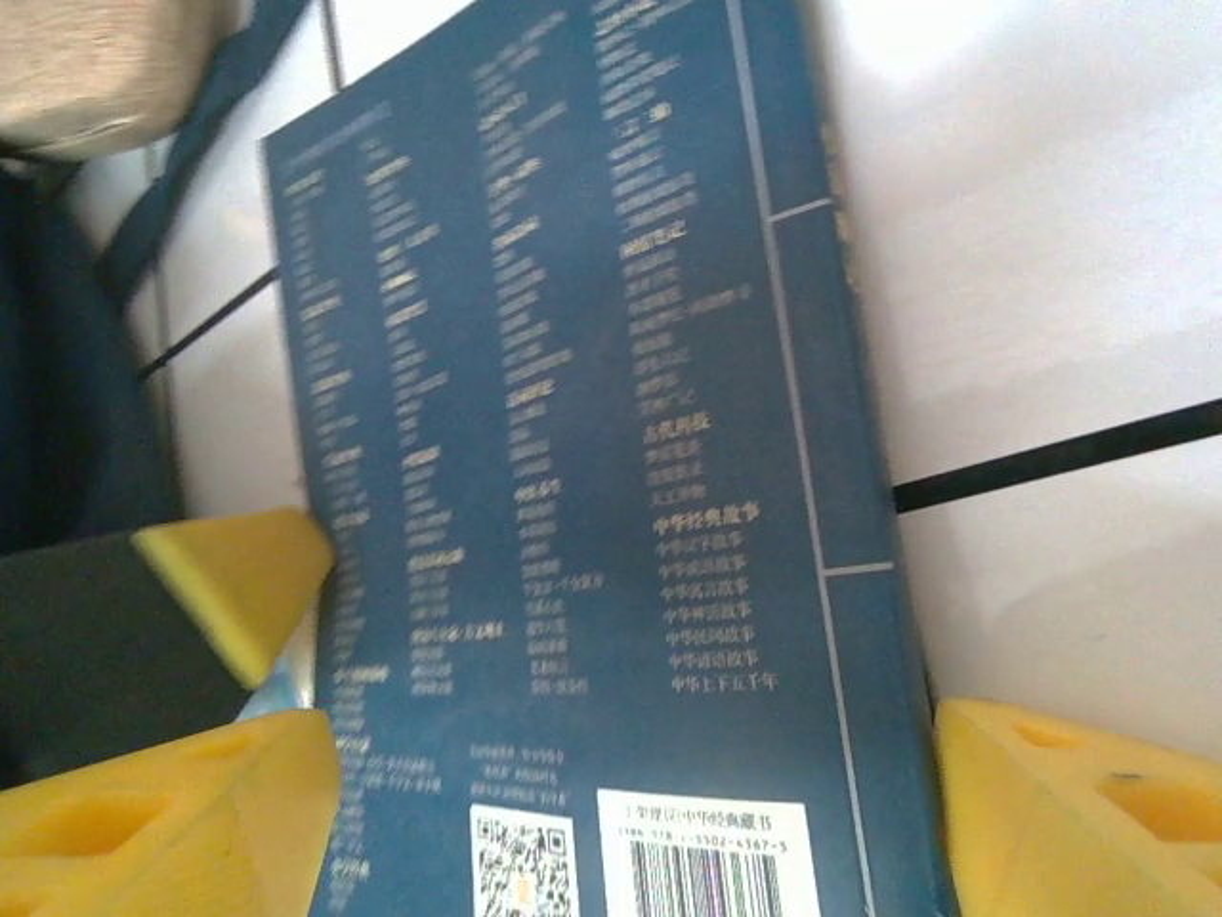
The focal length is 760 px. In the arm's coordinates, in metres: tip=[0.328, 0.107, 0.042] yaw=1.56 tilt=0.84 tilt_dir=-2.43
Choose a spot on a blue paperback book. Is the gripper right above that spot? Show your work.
Blue paperback book: at (573, 440)
Where the gripper would land: (698, 720)
Gap right in the picture ≈ -0.021 m
Gap up in the picture ≈ 0.042 m
Picture right, in the arm's axes = (cos(yaw), sin(yaw)) = (cos(1.56), sin(1.56)) = (0.011, 1.000)
Picture up, in the arm's axes = (-sin(yaw), cos(yaw)) = (-1.000, 0.011)
Move = gap right × picture right + gap up × picture up = -0.021 × (0.011, 1.000) + 0.042 × (-1.000, 0.011) = (-0.042, -0.021) m
Goal = tip + move = (0.328, 0.107) + (-0.042, -0.021) = (0.286, 0.086) m
Length of the move = √((-0.042)² + (-0.021)²) = 0.047 m
Lined up (within 0.02 m)? 0.047 ≥ 0.02, so no
